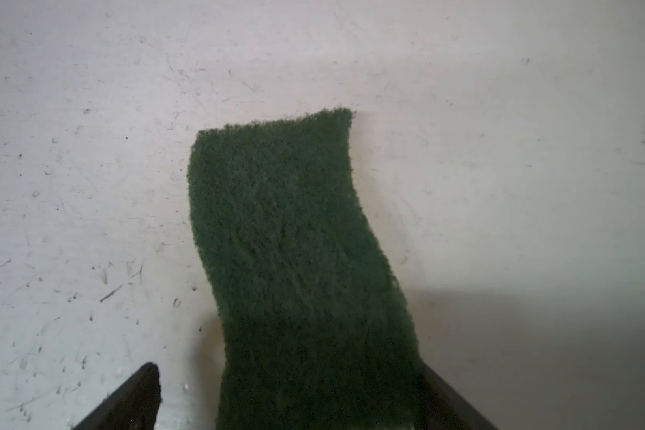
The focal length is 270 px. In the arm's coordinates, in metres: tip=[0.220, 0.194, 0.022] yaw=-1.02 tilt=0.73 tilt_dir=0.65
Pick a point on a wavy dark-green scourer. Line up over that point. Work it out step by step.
Wavy dark-green scourer: at (323, 366)
Where the gripper would land: (282, 375)
Gap right in the image ≈ 0.014 m
Gap up in the image ≈ 0.004 m
Image right, in the arm's axes = (cos(yaw), sin(yaw)) = (cos(-1.02), sin(-1.02)) = (0.523, -0.852)
Image up, in the arm's axes = (-sin(yaw), cos(yaw)) = (0.852, 0.523)
Move = gap right * image right + gap up * image up = 0.014 * (0.523, -0.852) + 0.004 * (0.852, 0.523) = (0.011, -0.010) m
Goal = tip + move = (0.220, 0.194) + (0.011, -0.010) = (0.231, 0.184) m
Length of the move = sqrt(0.011^2 + (-0.010)^2) = 0.015 m
Already lined up (within 0.02 m)? 0.015 < 0.02, so yes
